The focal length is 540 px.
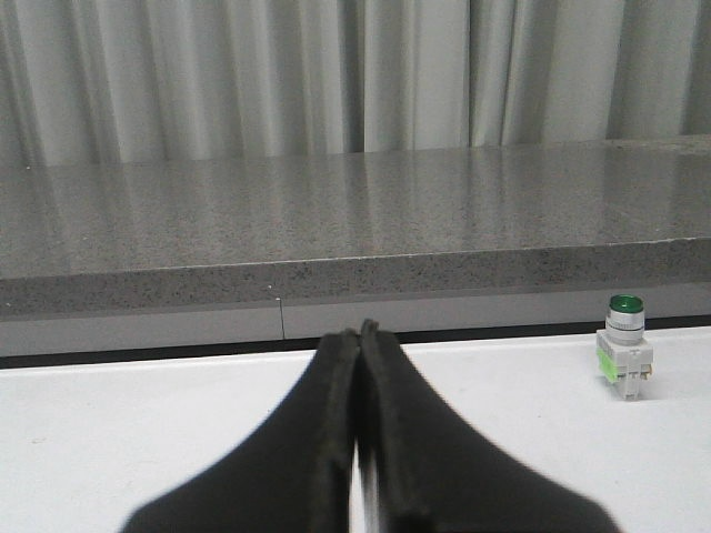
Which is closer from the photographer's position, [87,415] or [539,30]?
[87,415]

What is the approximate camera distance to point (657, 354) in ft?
1.662

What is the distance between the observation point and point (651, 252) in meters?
0.518

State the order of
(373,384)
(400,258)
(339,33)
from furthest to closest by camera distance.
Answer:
(339,33) → (400,258) → (373,384)

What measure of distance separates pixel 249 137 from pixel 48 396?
76.0cm

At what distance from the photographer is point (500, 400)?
0.452m

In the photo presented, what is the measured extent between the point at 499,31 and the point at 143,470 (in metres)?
0.982

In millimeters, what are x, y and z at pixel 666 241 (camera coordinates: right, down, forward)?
(290, 0, 515)

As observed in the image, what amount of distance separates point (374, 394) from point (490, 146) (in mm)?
1095

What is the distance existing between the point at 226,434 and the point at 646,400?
0.336 metres

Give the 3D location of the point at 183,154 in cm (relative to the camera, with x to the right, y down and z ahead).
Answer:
(-36.8, -18.5, 116.5)

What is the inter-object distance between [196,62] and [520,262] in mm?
823

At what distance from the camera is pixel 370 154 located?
111.2 cm

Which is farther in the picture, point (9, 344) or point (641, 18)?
point (641, 18)

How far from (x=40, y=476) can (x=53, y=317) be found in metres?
0.177

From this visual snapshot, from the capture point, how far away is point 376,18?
3.488 ft

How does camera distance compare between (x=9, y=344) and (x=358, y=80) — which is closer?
(x=9, y=344)

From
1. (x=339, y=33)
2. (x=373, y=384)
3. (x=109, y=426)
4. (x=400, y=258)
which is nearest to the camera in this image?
(x=373, y=384)

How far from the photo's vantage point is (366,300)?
1.746 feet

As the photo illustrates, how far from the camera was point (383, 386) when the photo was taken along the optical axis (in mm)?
94

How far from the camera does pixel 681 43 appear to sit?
3.696 ft

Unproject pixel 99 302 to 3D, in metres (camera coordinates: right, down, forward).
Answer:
(-0.243, 0.058, 0.519)

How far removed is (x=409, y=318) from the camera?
0.549 meters
